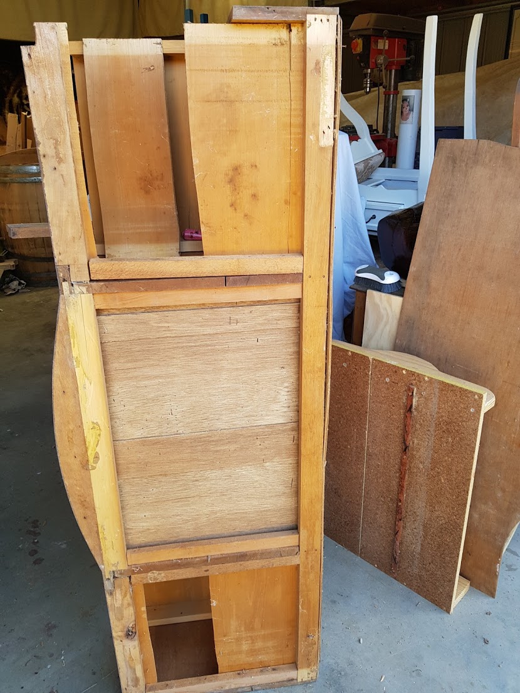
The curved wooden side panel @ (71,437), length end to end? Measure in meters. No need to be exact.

0.5 metres

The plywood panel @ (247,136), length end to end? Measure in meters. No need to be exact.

0.4 metres

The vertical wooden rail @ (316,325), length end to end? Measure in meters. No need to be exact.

1.3 metres

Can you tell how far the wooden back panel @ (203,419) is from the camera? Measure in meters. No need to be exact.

1.6 metres

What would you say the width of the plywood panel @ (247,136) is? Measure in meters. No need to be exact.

0.2 metres

